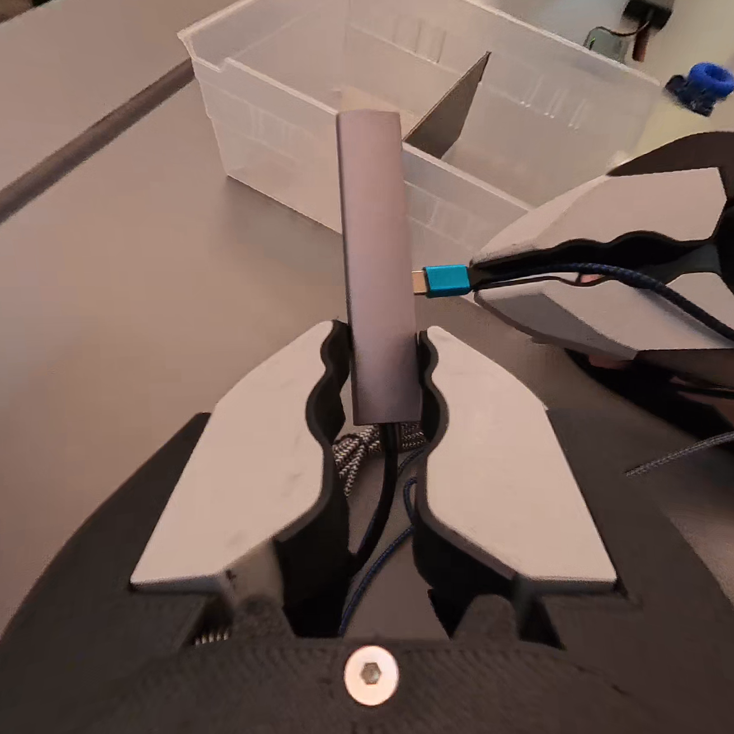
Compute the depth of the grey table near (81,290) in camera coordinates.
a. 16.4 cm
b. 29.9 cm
b
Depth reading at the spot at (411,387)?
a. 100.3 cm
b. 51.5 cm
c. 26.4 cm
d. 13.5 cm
d
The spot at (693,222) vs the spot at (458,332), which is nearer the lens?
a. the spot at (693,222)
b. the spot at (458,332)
a
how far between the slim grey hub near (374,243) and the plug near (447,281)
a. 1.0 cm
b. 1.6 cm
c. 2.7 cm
c
